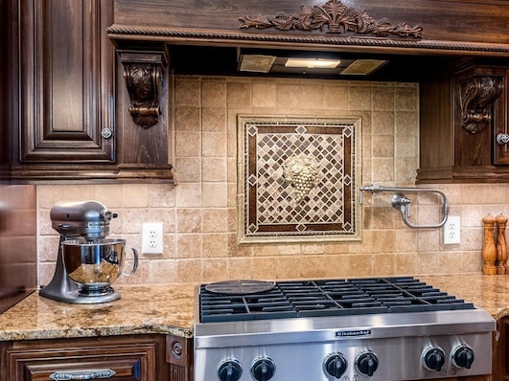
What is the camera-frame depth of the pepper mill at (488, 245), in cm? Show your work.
Edge pixels: (489, 215), (489, 274)
Real span across the view ≈ 27.1 cm
Apparent span = 274 − 215 = 59 px
Focal length ≈ 550 px
Distance from the camera = focal length × real span / apparent span = 550 × 27.1 / 59 = 252.6 cm
